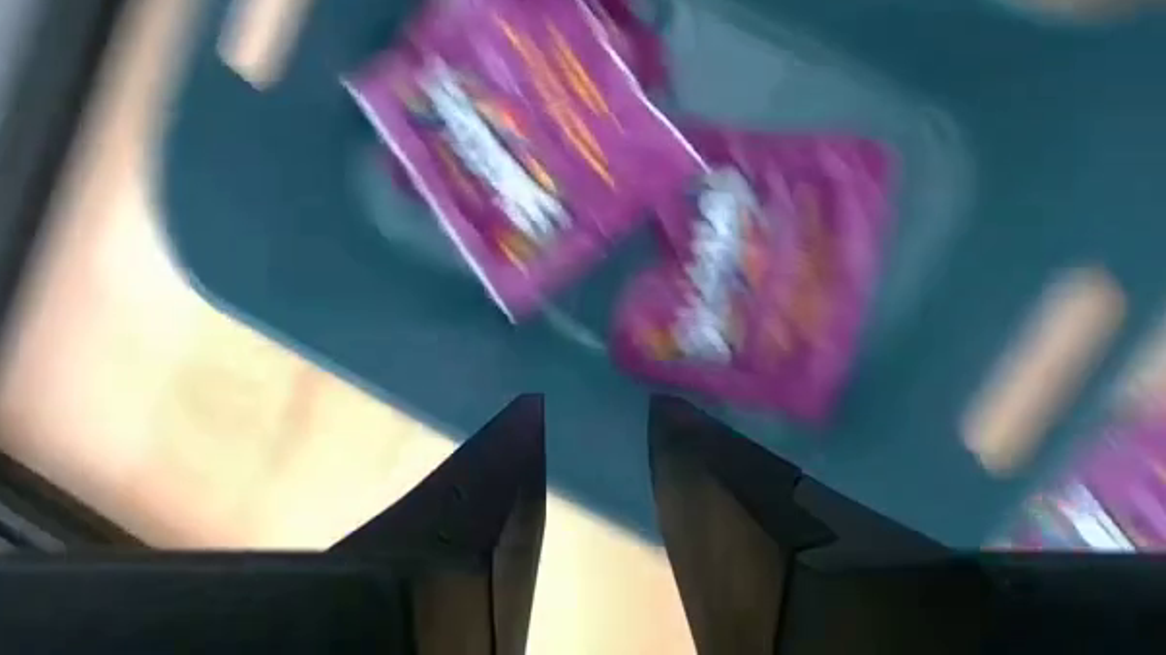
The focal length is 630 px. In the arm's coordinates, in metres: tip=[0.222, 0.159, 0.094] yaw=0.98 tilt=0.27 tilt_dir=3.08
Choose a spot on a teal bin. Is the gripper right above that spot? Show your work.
Teal bin: at (1008, 95)
Going straight down, the gripper lands at: (625, 339)
Offset right in the picture ≈ 0.098 m
Offset up in the picture ≈ 0.068 m
Picture right, in the arm's axes = (cos(yaw), sin(yaw)) = (cos(0.98), sin(0.98)) = (0.557, 0.830)
Picture up, in the arm's axes = (-sin(yaw), cos(yaw)) = (-0.830, 0.557)
Move = offset right × picture right + offset up × picture up = 0.098 × (0.557, 0.830) + 0.068 × (-0.830, 0.557) = (-0.002, 0.119) m
Target = tip + move = (0.222, 0.159) + (-0.002, 0.119) = (0.220, 0.278) m
Length of the move = √((-0.002)² + 0.119²) = 0.119 m
Lined up (within 0.02 m)? 0.119 ≥ 0.02, so no
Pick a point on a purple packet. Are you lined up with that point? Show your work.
Purple packet: at (742, 314)
Going straight down, the gripper lands at: (625, 339)
Offset right in the picture ≈ 0.036 m
Offset up in the picture ≈ 0.009 m
Picture right, in the arm's axes = (cos(yaw), sin(yaw)) = (cos(0.98), sin(0.98)) = (0.557, 0.830)
Picture up, in the arm's axes = (-sin(yaw), cos(yaw)) = (-0.830, 0.557)
Move = offset right × picture right + offset up × picture up = 0.036 × (0.557, 0.830) + 0.009 × (-0.830, 0.557) = (0.013, 0.035) m
Target = tip + move = (0.222, 0.159) + (0.013, 0.035) = (0.235, 0.194) m
Length of the move = √(0.013² + 0.035²) = 0.037 m
Lined up (within 0.02 m)? 0.037 ≥ 0.02, so no
